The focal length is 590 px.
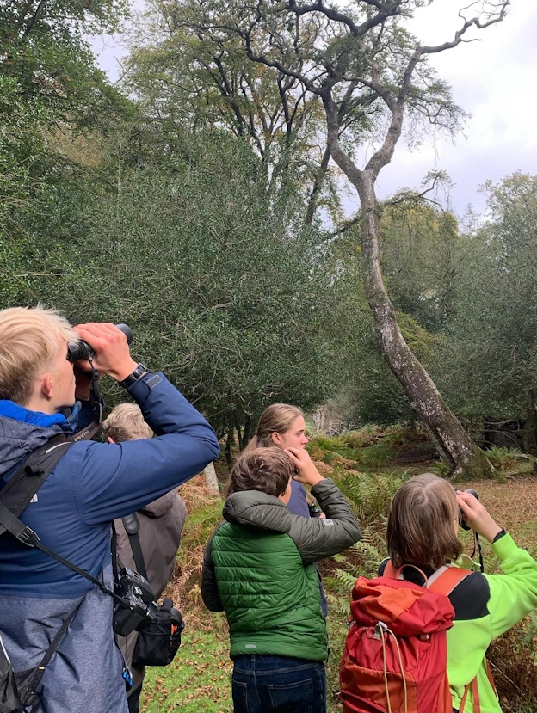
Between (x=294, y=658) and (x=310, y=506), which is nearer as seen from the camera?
(x=294, y=658)

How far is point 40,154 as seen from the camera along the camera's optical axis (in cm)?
1312

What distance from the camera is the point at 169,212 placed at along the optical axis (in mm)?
12643

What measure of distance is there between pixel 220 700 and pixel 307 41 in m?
20.9

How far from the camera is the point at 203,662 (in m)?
5.60

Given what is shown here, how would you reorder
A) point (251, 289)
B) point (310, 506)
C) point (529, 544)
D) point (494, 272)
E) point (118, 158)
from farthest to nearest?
1. point (494, 272)
2. point (118, 158)
3. point (251, 289)
4. point (529, 544)
5. point (310, 506)

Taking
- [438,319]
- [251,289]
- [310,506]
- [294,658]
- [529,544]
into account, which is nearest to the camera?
[294,658]

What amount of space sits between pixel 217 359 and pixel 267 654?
9.07 metres

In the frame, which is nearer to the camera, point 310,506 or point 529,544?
point 310,506

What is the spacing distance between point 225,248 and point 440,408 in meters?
8.96

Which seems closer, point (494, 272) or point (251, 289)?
point (251, 289)

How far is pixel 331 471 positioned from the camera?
9.62m

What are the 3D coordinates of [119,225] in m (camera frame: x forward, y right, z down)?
(12.13, -3.04, -2.67)

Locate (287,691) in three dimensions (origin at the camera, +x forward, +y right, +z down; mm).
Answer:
(2637, 86, 1478)

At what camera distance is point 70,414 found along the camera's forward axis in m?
2.05

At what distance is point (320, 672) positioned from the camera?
273 centimetres

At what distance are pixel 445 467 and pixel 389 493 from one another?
11.3 m

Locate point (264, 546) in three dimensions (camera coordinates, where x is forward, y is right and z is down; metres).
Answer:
(2.67, -0.02, 0.85)

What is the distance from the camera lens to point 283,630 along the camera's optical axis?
2.67m

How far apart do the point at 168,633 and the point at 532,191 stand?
27698mm

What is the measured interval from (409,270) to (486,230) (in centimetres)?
379

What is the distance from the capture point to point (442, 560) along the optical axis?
227 centimetres

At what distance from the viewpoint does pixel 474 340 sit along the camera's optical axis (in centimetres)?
1805
